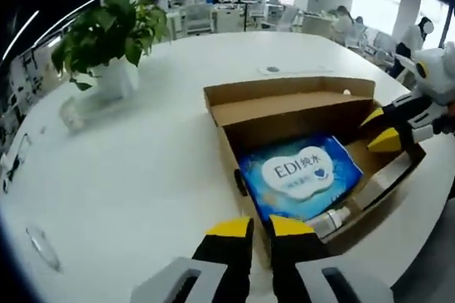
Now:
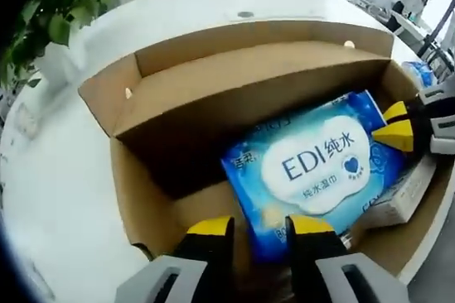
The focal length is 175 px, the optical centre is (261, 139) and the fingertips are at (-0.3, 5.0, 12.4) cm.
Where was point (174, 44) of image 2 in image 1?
[229, 88]
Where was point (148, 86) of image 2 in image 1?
[215, 111]
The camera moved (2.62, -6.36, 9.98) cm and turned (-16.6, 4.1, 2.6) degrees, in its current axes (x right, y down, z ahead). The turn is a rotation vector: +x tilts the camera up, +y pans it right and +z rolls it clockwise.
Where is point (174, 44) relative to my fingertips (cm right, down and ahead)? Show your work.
In image 1: (229, 88)
Lens distortion: too large to triangulate
Estimated depth ~ 18.2 cm
Right of the camera ~ -11.3 cm
Down from the camera ~ -12.3 cm
From the fingertips = (right, down, depth) - fingertips = (-11.3, -12.3, 18.2) - (-0.3, 5.0, 12.4) = (-11.0, -17.3, 5.8) cm
Would closing now pinch that exact spot? no
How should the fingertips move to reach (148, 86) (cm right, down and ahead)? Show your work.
In image 1: (215, 111)
Lens distortion: too large to triangulate
Estimated depth ~ 14.0 cm
Right of the camera ~ -11.1 cm
Down from the camera ~ -5.2 cm
From the fingertips = (right, down, depth) - fingertips = (-11.1, -5.2, 14.0) - (-0.3, 5.0, 12.4) = (-10.8, -10.2, 1.6) cm
Would closing now pinch that exact spot? no
